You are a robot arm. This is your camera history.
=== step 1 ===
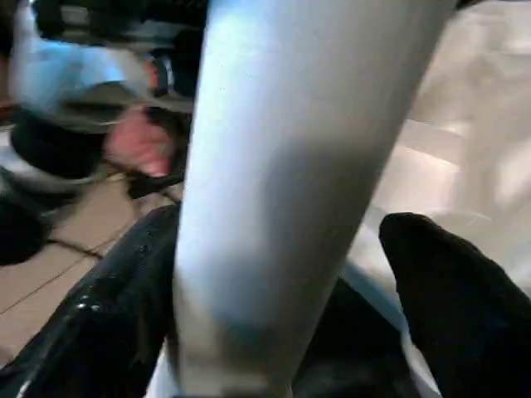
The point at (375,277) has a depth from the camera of 22.2 cm.
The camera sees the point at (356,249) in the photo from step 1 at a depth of 24.8 cm.
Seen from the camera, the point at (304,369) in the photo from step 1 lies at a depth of 22.7 cm.
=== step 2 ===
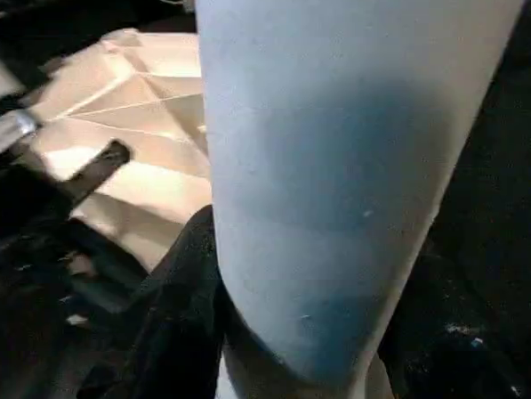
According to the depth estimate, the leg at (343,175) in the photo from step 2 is 4.9 cm from the camera.
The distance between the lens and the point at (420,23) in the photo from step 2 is 4.0 cm.
